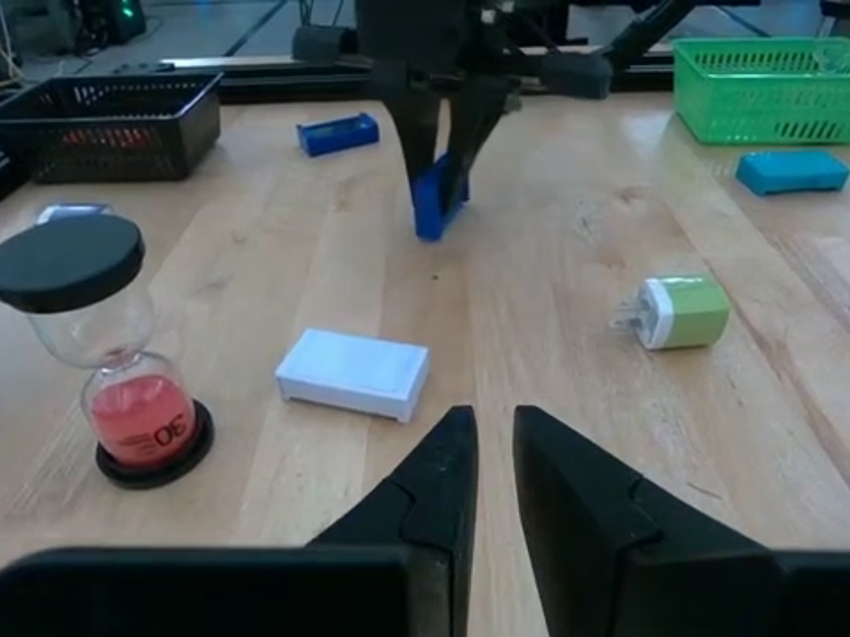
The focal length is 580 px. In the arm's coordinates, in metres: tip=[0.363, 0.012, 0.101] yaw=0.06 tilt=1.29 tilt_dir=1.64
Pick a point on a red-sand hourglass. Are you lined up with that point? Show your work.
Red-sand hourglass: pixel (61, 271)
Going straight down, the gripper lands: below the image
Error right in the image ≈ -0.123 m
Error up in the image ≈ 0.070 m
Image right, in the arm's axes = (cos(yaw), sin(yaw)) = (cos(0.06), sin(0.06)) = (0.998, 0.060)
Image up, in the arm's axes = (-sin(yaw), cos(yaw)) = (-0.060, 0.998)
Move = error right · image right + error up · image up = -0.123 · (0.998, 0.060) + 0.070 · (-0.060, 0.998) = (-0.127, 0.062) m
New position = tip + move = (0.363, 0.012) + (-0.127, 0.062) = (0.236, 0.074) m
Length of the move = √((-0.127)² + 0.062²) = 0.141 m
Lined up (within 0.02 m)? 0.141 ≥ 0.02, so no
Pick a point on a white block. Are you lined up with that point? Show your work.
White block: pixel (355, 372)
Going straight down, the gripper lands: below the image
Error right in the image ≈ -0.048 m
Error up in the image ≈ 0.111 m
Image right, in the arm's axes = (cos(yaw), sin(yaw)) = (cos(0.06), sin(0.06)) = (0.998, 0.060)
Image up, in the arm's axes = (-sin(yaw), cos(yaw)) = (-0.060, 0.998)
Move = error right · image right + error up · image up = -0.048 · (0.998, 0.060) + 0.111 · (-0.060, 0.998) = (-0.055, 0.108) m
New position = tip + move = (0.363, 0.012) + (-0.055, 0.108) = (0.308, 0.120) m
Length of the move = √((-0.055)² + 0.108²) = 0.121 m
Lined up (within 0.02 m)? 0.121 ≥ 0.02, so no
